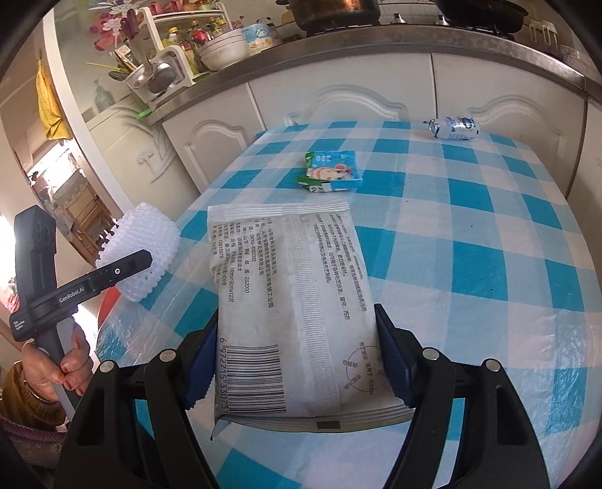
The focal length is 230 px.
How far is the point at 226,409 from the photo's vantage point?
0.077 m

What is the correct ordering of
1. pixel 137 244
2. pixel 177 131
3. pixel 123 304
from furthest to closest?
1. pixel 177 131
2. pixel 123 304
3. pixel 137 244

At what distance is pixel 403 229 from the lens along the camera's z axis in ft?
0.685

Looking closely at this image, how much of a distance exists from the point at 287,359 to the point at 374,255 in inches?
5.27

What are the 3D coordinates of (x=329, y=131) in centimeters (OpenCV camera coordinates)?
(5.2, -23.5, 42.1)

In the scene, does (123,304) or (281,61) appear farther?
(281,61)

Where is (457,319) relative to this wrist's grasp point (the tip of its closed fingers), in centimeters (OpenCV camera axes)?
(11.4, 1.6, 1.0)

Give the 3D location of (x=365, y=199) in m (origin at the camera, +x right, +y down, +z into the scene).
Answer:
(0.071, -0.056, 0.252)

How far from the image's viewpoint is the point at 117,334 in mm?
206

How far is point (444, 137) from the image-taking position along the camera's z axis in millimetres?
304

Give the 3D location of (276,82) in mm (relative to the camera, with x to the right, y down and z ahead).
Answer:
(-60, -375, 423)

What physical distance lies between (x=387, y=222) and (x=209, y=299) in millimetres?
192

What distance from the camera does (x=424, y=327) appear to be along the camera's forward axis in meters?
0.144

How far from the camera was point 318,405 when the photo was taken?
0.268 feet

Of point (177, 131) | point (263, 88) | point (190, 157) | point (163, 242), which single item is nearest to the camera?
point (163, 242)

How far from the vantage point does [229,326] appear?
0.099m

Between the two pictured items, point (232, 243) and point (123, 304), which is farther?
point (123, 304)

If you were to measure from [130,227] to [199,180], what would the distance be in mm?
683

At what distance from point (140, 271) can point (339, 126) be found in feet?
1.441

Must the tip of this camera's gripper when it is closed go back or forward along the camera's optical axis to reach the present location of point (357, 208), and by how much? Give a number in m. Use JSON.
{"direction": "forward", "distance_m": 0.115}

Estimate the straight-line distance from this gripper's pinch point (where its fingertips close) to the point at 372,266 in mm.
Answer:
87

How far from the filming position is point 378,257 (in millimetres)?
196

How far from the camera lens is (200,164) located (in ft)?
2.339

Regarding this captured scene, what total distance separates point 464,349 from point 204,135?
2.518ft

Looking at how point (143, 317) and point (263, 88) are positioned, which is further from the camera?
point (263, 88)

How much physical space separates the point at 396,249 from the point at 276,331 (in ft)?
0.464

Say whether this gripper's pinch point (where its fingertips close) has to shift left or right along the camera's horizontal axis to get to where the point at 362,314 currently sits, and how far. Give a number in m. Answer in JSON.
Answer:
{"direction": "right", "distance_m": 0.027}
